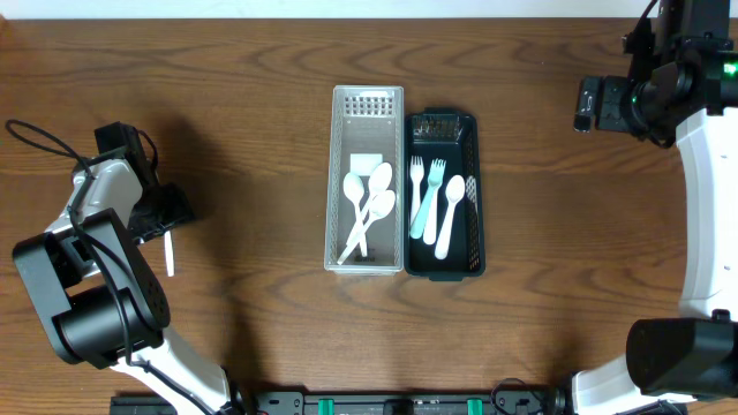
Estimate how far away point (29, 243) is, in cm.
48.1
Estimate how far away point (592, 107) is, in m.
0.656
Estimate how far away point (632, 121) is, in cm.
61.5
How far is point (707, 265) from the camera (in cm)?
43.2
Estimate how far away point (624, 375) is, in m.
0.552
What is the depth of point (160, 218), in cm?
81.8
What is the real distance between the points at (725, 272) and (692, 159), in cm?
10.7
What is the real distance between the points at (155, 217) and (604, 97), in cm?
64.9
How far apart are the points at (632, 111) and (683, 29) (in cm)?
10.5
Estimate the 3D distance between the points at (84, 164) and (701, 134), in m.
0.686
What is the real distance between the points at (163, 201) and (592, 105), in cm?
62.0
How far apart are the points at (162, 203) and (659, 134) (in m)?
0.687
